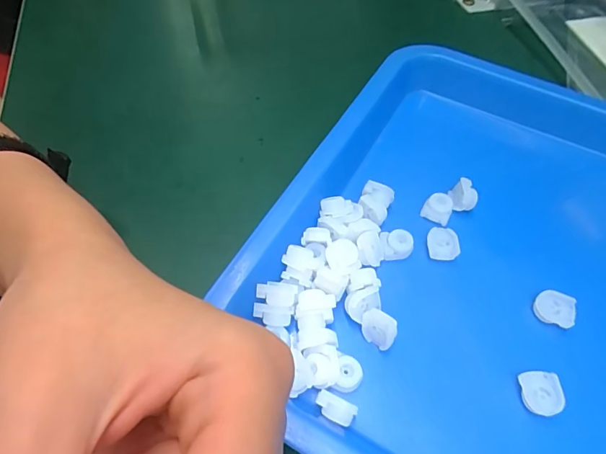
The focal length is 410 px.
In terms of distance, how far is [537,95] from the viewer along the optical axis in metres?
0.29

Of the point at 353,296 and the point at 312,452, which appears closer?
the point at 312,452

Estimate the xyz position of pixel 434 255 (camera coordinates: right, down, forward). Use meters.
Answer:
(0.074, 0.016, 0.230)

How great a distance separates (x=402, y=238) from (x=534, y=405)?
0.10 m

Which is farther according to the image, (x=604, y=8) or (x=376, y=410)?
(x=604, y=8)

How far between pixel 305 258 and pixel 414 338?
0.07m

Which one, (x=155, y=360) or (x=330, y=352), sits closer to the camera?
(x=155, y=360)

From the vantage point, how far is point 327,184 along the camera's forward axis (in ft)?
0.81

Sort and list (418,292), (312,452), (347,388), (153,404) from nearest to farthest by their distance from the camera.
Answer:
(153,404) → (312,452) → (347,388) → (418,292)

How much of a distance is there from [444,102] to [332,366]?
21.8 centimetres

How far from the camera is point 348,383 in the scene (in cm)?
18.7

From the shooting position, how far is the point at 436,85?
11.91 inches

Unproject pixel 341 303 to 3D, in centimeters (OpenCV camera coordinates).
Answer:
(2.0, 3.9, 20.9)

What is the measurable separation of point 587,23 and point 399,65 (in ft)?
0.68

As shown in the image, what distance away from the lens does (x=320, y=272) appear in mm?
208

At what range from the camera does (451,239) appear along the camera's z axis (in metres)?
0.23

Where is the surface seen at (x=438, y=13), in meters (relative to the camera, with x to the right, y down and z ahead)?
(0.139, -0.219, 0.420)

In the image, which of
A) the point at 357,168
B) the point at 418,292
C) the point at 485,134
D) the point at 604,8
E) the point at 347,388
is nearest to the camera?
the point at 347,388

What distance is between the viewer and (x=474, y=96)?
301 mm

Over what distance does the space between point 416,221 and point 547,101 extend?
0.14m

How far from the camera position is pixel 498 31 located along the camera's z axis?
0.39 metres

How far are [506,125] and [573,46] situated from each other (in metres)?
0.14

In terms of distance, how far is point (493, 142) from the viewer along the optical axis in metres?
0.30
